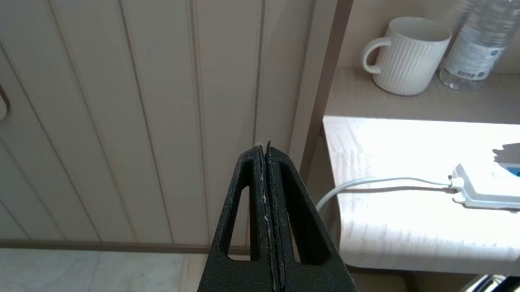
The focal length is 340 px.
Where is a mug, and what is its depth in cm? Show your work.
Pixel: (404, 37)
Opposite edges: (384, 90), (420, 17)
Apparent span = √((420 − 384)² + (90 − 17)²) = 81 px
Real span ≈ 13.4 cm
Depth = focal length × real span ÷ apparent span = 340 × 13.4 ÷ 81 = 56.2 cm
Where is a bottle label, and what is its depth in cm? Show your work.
Pixel: (471, 60)
Opposite edges: (468, 79), (477, 44)
Apparent span = √((477 − 468)² + (79 − 44)²) = 36 px
Real span ≈ 5.9 cm
Depth = focal length × real span ÷ apparent span = 340 × 5.9 ÷ 36 = 55.7 cm
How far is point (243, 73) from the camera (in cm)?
72.8
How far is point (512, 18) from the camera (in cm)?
52.4
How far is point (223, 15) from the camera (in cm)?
64.0
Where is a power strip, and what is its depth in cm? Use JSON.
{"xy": [493, 185], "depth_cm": 42.2}
